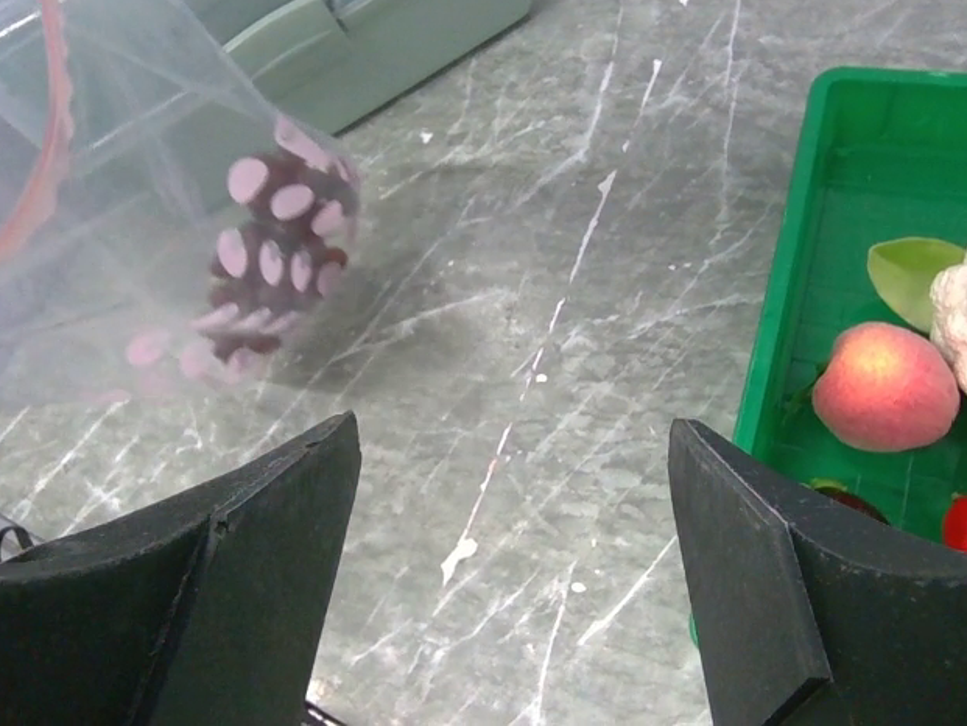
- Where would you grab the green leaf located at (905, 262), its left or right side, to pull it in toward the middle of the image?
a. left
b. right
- a. left
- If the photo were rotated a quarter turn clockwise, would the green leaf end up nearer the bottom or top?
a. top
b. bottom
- b. bottom
